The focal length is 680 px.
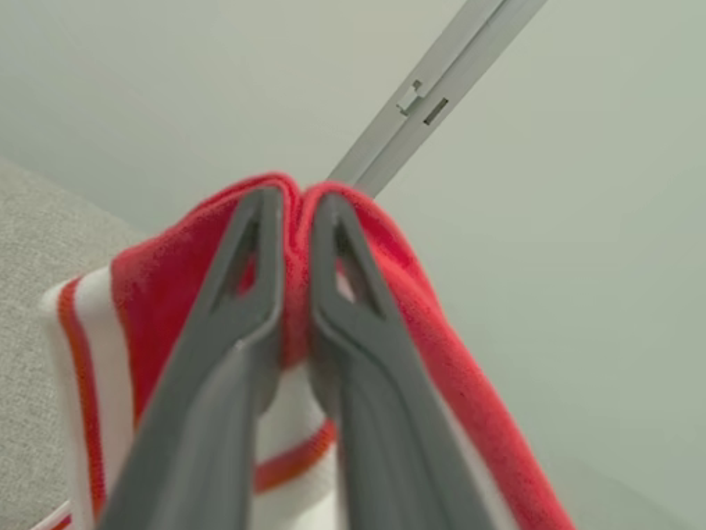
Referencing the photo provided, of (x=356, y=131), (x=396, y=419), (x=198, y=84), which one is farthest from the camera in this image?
(x=356, y=131)

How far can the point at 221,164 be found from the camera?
69.4 centimetres

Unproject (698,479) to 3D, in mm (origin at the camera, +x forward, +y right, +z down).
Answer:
(1134, 516, 318)

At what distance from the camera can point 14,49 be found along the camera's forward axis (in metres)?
0.592

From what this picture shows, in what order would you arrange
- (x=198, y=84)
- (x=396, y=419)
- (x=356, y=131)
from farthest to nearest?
(x=356, y=131) → (x=198, y=84) → (x=396, y=419)

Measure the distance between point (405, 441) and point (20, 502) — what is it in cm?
21.2

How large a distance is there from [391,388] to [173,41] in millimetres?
610

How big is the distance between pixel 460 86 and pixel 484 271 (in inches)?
9.46

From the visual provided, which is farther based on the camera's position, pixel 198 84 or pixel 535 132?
pixel 535 132

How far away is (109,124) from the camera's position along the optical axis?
0.649m

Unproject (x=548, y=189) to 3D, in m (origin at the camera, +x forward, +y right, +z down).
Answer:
(0.788, 0.216, -0.086)

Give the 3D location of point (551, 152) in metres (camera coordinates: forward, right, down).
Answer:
(0.762, 0.213, -0.124)

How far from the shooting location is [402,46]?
2.156 feet

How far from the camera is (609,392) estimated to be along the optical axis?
3.260ft

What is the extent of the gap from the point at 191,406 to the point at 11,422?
21.7 centimetres

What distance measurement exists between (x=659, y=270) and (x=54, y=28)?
743 millimetres

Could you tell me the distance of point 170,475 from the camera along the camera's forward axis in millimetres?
62

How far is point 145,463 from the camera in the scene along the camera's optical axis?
0.063 m

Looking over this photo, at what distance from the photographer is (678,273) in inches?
34.95

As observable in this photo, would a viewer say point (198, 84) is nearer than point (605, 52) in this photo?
Yes

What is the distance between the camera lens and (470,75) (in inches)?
27.36

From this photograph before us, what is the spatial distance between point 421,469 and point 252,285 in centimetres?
3.2
